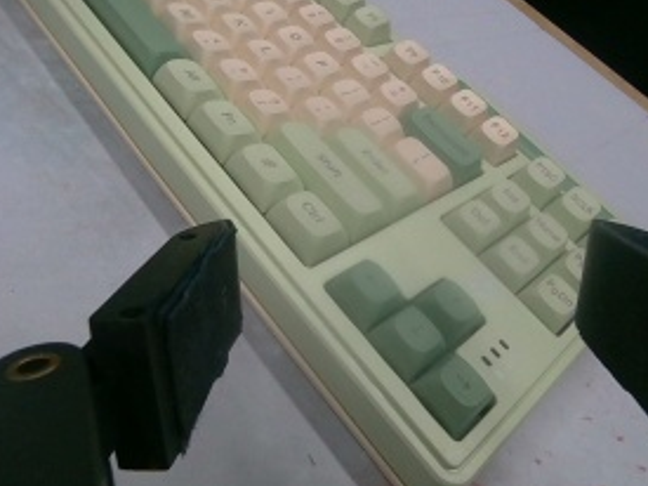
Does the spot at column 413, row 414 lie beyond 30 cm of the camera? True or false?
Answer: false
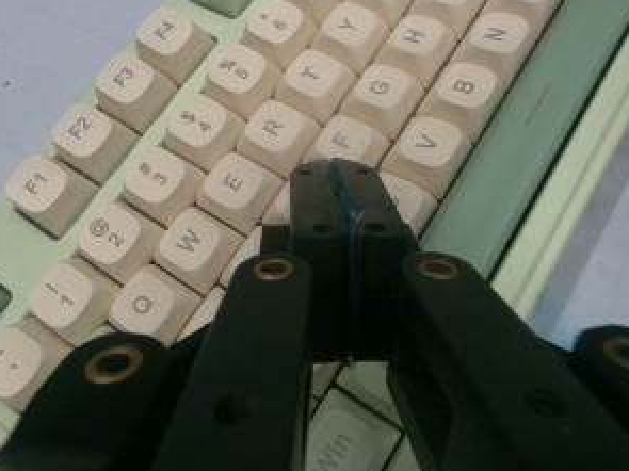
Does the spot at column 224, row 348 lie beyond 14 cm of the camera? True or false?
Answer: false
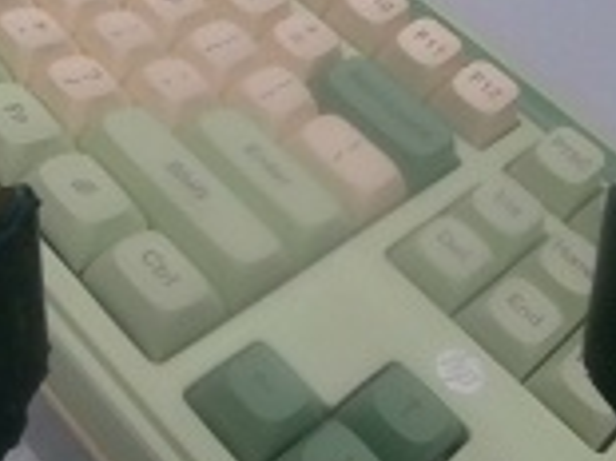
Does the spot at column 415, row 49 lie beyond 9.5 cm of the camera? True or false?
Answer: true
